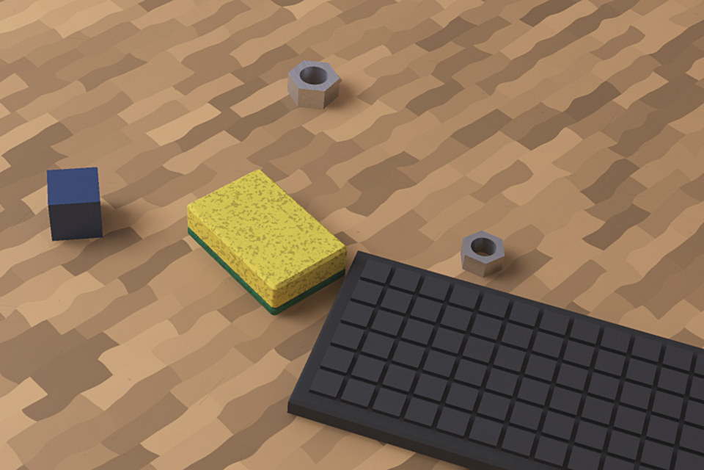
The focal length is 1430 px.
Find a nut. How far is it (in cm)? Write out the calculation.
Pixel: (484, 246)
Endpoints: (482, 231), (482, 277)
Apparent size = 277 - 231 = 46 px
True size: about 3.1 cm
Depth = focal length * true size / apparent size = 1430 * 3.1 / 46 = 96.4 cm
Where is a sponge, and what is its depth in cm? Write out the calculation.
Pixel: (267, 241)
Endpoints: (215, 190), (318, 289)
Apparent size = sqrt((318 - 215)^2 + (289 - 190)^2) = 143 px
True size: about 9.4 cm
Depth = focal length * true size / apparent size = 1430 * 9.4 / 143 = 94.0 cm
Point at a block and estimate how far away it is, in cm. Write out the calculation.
Pixel: (74, 203)
Endpoints: (71, 169), (76, 238)
Apparent size = sqrt((76 - 71)^2 + (238 - 169)^2) = 69 px
True size: about 4.4 cm
Depth = focal length * true size / apparent size = 1430 * 4.4 / 69 = 91.2 cm
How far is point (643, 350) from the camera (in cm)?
85.6
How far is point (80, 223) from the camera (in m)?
0.902
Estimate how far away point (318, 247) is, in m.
0.884
